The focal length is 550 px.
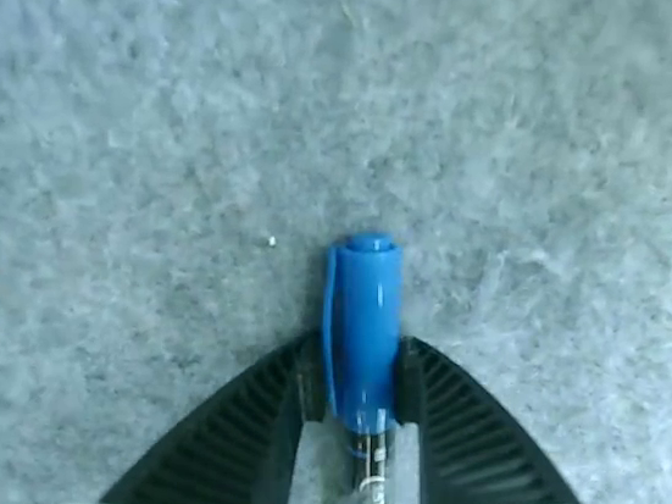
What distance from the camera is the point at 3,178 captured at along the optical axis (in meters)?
0.11

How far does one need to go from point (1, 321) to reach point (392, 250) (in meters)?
0.08

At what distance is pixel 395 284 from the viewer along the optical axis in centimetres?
10.7

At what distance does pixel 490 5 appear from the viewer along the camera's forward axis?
0.10 meters

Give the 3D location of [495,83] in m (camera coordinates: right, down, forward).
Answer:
(0.031, -0.033, 0.105)

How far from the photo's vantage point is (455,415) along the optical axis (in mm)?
97

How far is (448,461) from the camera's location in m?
0.09

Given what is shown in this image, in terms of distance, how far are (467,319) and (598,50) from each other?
0.195ft

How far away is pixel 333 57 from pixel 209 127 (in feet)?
0.09

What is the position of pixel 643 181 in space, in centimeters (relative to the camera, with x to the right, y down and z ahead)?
(6.3, -1.5, 11.0)

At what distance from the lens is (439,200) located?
4.38 inches

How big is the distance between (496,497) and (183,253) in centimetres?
7.4

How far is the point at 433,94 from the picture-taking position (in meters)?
0.11

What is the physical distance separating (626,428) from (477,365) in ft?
0.13

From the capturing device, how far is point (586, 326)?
0.12 m

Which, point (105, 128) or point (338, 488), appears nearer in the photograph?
point (105, 128)

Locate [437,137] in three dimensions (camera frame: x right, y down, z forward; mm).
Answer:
(20, -23, 108)

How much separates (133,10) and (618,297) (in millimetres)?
113

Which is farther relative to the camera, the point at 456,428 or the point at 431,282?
the point at 431,282

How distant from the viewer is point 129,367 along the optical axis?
0.398 ft
